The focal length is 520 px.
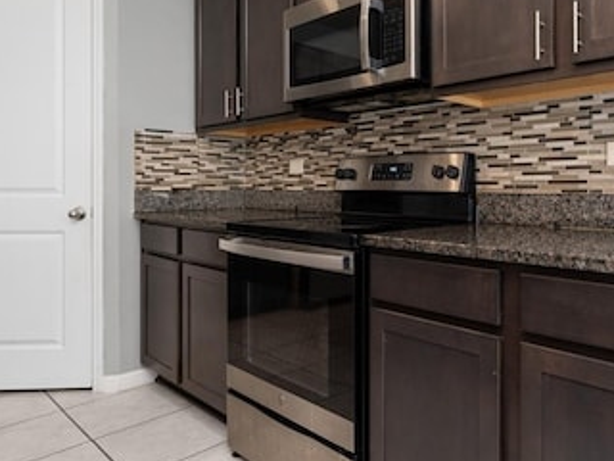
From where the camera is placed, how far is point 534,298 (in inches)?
44.0

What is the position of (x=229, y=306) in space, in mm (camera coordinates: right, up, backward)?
(-280, -290, -2189)

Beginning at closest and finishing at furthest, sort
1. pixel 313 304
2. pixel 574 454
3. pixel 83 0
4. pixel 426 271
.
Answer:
pixel 574 454, pixel 426 271, pixel 313 304, pixel 83 0

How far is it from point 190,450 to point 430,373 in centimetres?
129

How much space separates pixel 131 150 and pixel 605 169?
2.39m

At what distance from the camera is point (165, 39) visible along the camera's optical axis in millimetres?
3091

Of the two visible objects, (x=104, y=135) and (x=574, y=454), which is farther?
(x=104, y=135)

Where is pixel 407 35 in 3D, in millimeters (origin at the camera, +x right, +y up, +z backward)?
(339, 653, -1687)

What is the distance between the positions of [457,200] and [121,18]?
6.77 ft

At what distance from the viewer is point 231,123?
9.50ft

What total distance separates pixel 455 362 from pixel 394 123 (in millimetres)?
1278

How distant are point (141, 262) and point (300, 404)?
1548 mm

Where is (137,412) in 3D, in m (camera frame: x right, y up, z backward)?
(-0.75, -0.83, -2.72)

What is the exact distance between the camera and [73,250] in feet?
9.85

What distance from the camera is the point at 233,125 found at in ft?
9.59

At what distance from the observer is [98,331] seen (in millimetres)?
2996

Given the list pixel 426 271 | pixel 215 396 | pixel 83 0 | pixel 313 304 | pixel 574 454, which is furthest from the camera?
pixel 83 0

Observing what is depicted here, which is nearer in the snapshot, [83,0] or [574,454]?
[574,454]

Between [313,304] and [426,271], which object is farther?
[313,304]

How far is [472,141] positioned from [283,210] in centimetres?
135

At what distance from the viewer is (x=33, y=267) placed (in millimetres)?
3024

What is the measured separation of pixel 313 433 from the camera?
1767mm

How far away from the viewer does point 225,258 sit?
7.54 ft
